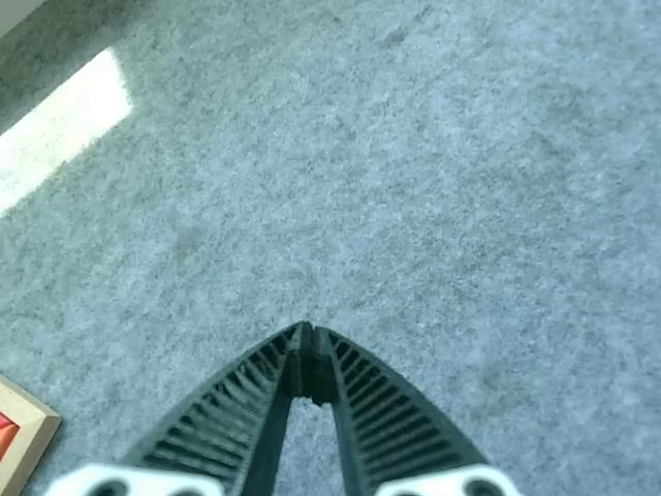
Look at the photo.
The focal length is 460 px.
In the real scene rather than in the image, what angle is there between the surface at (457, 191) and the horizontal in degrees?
0
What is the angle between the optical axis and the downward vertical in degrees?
31
